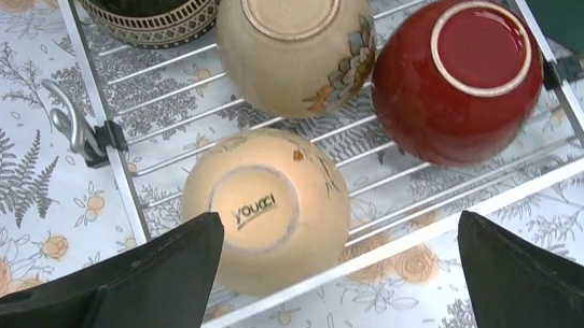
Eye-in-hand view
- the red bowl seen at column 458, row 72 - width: 9.8cm
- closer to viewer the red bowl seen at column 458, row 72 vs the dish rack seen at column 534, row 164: the red bowl
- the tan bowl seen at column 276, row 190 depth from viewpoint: 22.8cm
